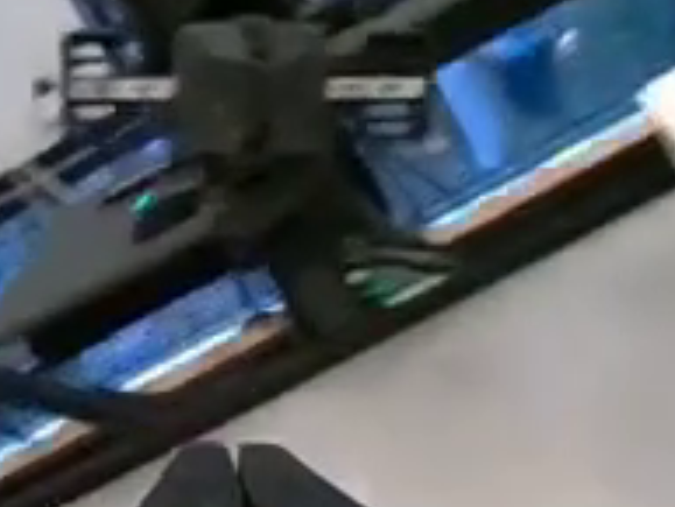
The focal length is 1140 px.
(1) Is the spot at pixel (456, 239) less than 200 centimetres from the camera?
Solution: yes
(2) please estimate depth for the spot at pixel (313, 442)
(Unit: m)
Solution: About 0.667 metres from the camera.
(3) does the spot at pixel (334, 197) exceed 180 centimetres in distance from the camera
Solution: no
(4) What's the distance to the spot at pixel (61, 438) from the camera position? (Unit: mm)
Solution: 829 millimetres, roughly.
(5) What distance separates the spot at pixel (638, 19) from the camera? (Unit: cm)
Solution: The spot at pixel (638, 19) sits about 297.7 centimetres away.
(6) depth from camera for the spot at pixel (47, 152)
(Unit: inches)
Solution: Roughly 125.3 inches.
